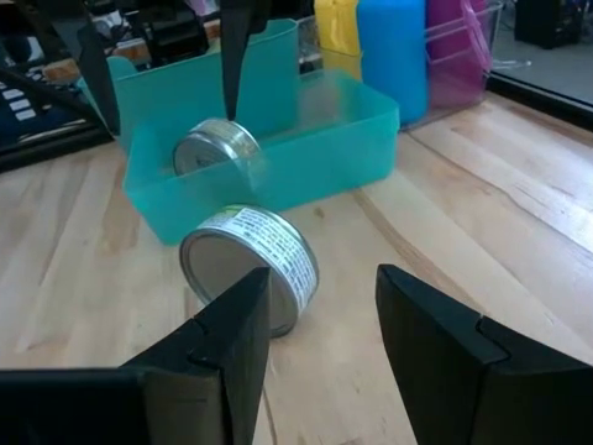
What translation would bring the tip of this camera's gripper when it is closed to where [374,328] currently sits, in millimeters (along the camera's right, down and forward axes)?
(40, 48, 144)

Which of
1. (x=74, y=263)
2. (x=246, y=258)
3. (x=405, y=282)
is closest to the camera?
(x=405, y=282)

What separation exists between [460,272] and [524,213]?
8.5cm

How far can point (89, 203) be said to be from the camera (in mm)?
481

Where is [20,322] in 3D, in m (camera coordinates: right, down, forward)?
(-0.227, 0.082, 0.325)

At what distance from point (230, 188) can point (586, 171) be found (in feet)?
0.99

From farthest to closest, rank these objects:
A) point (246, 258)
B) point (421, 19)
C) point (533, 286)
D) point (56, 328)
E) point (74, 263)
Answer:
1. point (421, 19)
2. point (74, 263)
3. point (56, 328)
4. point (533, 286)
5. point (246, 258)

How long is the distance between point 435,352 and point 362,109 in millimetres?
381

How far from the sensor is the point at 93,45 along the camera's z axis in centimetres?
19.9

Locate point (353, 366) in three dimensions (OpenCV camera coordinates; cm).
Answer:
(3.3, 8.4, 23.4)

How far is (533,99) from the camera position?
45.2 centimetres

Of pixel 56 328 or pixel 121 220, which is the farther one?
pixel 121 220

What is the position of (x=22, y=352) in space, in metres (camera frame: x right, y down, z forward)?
(-0.204, 0.097, 0.295)

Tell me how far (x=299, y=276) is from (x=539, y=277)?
0.16m

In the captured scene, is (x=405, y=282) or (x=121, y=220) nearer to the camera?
(x=405, y=282)

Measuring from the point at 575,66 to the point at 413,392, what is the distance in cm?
325.8

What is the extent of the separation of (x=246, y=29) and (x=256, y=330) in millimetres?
184

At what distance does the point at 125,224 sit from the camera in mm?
421

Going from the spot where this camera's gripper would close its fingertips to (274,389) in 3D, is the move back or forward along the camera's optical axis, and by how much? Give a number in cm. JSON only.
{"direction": "forward", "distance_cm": 12.2}

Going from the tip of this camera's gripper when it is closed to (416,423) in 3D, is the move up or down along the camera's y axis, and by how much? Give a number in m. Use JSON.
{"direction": "down", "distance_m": 0.023}

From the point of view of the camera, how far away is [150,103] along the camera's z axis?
462 mm

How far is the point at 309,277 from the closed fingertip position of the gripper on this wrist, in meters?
0.13

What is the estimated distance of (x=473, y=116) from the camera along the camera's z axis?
18.26 inches

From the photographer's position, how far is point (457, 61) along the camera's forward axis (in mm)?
442

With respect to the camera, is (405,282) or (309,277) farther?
(309,277)

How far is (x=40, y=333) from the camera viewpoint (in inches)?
12.18

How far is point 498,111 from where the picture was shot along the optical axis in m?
0.46
